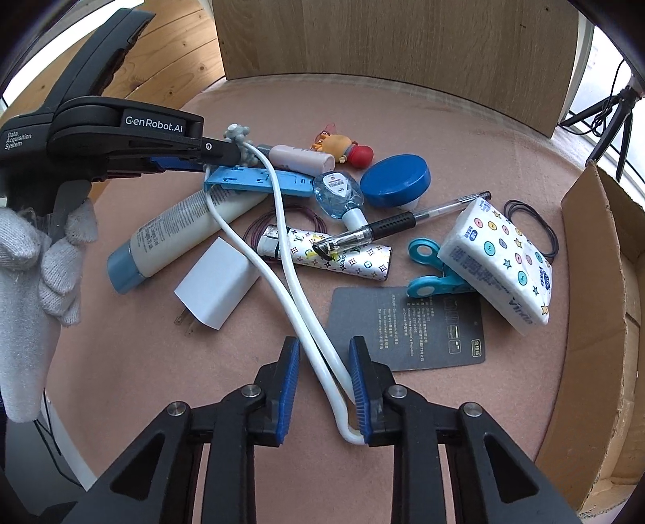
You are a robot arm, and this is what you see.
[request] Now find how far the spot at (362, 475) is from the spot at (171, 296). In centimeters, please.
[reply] 17.6 centimeters
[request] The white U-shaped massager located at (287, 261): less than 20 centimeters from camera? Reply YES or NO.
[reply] YES
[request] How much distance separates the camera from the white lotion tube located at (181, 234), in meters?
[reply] 0.156 meters
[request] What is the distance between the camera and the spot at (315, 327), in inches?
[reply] 4.7 inches
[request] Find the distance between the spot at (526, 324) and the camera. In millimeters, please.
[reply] 103 millimeters
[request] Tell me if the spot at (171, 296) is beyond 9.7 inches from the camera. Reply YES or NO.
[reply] NO
